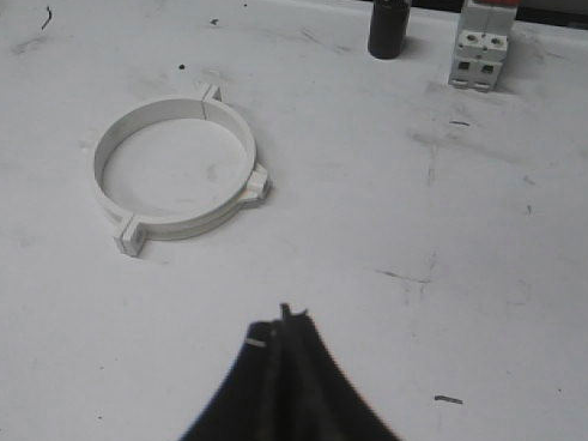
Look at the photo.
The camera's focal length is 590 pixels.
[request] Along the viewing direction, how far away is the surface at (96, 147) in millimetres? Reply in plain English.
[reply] Looks like 423 mm.
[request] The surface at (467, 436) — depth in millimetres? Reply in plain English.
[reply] I'd say 328 mm.
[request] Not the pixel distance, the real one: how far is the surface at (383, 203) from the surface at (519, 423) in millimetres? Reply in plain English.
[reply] I'd say 160 mm.
